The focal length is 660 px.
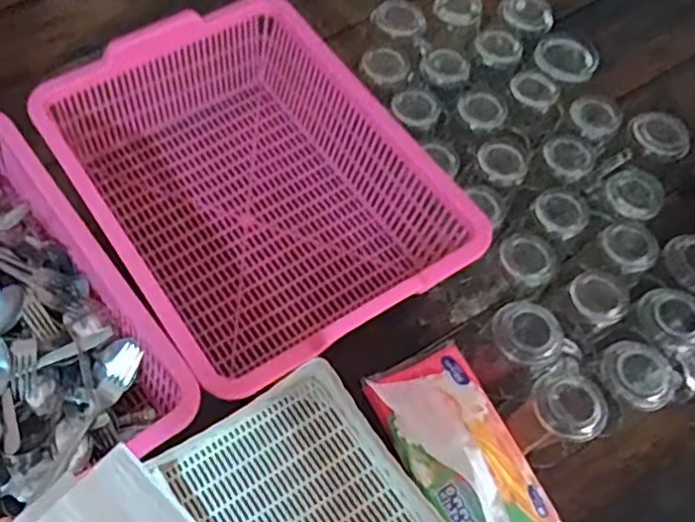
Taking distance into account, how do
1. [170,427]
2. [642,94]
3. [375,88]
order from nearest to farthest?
[170,427], [375,88], [642,94]

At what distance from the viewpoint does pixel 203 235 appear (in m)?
0.718

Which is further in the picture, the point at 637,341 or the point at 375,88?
the point at 375,88

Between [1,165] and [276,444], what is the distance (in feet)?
1.339

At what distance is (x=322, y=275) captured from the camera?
708mm

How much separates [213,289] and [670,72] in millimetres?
644

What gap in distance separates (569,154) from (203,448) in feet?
1.607

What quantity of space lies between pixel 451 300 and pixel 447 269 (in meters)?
0.132

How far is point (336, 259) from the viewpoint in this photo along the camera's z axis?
28.49 inches

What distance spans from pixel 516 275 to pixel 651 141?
24.0 cm

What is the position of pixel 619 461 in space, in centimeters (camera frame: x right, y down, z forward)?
(25.5, 19.4, 67.5)

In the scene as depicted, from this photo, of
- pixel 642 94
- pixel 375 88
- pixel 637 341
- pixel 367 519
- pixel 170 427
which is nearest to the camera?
pixel 170 427

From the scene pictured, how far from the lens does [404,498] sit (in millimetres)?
605

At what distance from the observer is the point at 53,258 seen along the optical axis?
629mm

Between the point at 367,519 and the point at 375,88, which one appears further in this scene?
the point at 375,88

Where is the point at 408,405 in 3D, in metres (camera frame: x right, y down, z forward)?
(0.054, 0.134, 0.622)

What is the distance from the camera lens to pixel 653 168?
79.2 cm

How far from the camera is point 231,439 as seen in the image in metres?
0.614

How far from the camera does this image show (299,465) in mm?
616

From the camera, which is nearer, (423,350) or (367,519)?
(367,519)

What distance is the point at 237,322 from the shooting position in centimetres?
67.1

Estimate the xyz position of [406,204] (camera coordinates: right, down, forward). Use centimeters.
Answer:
(5.8, -5.7, 72.2)

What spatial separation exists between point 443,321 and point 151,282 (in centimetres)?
31.8
